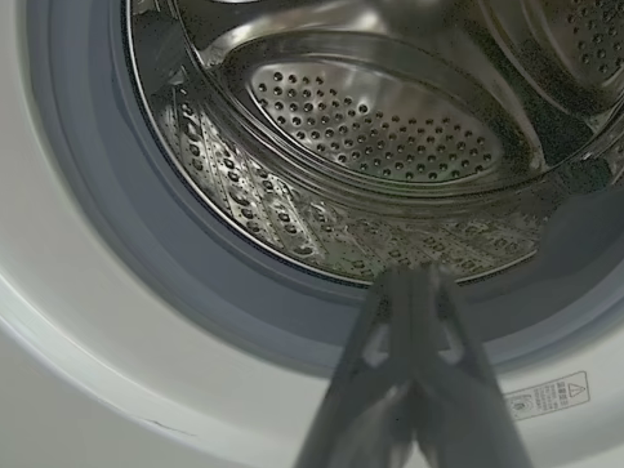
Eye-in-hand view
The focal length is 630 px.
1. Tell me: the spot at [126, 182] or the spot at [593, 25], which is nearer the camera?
The spot at [126, 182]
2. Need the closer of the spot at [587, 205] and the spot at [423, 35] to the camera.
The spot at [587, 205]
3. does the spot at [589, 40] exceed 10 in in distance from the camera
Yes
